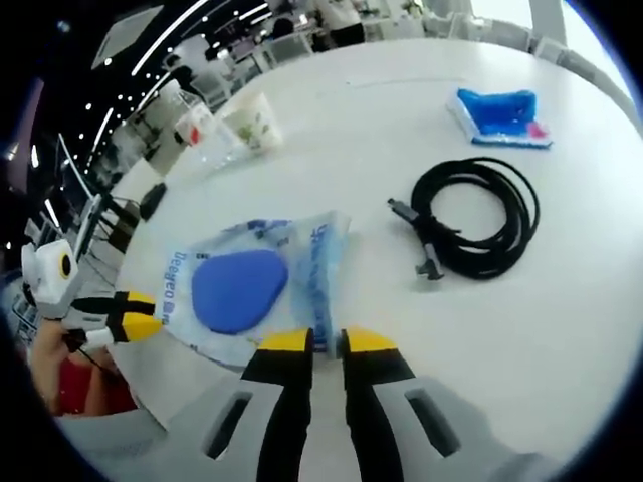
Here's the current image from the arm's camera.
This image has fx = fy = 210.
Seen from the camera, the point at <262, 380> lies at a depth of 6.2 centimeters.
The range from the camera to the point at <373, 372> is 6.9 centimeters.
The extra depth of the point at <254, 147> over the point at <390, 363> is 19.3 centimeters.
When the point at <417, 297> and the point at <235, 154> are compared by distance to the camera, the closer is the point at <417, 297>.
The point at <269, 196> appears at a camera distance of 22.2 centimeters.
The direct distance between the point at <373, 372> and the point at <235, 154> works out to 35.6 centimeters.
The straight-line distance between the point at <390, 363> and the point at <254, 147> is 29.1 centimeters.
